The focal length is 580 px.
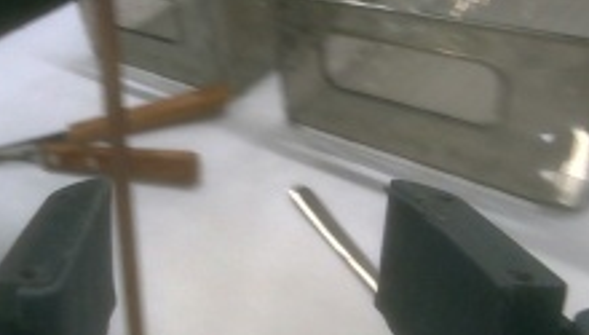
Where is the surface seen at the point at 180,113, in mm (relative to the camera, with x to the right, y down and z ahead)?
(-66, -31, 333)

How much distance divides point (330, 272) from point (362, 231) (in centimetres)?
2.7

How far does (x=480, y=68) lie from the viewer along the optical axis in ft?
0.78

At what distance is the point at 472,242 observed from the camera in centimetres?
8.4

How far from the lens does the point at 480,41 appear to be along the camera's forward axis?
0.23 m

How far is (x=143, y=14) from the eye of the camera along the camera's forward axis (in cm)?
35.6

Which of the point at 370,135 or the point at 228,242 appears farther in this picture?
the point at 370,135

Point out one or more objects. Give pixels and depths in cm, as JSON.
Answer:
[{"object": "wooden-handled metal fork", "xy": [30, 151], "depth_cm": 32.4}]

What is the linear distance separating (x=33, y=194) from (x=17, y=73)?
0.537ft

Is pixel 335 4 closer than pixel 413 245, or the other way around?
pixel 413 245

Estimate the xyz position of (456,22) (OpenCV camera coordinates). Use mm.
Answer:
(59, -54, 231)

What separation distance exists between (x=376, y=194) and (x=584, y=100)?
3.54 inches

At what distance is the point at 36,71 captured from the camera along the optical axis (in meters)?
0.42

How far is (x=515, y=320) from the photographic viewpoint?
0.07m

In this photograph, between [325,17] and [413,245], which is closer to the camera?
[413,245]

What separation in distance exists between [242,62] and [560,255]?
0.639ft

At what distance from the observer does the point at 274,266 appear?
24.4cm

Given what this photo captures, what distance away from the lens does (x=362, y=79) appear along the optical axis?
0.905ft
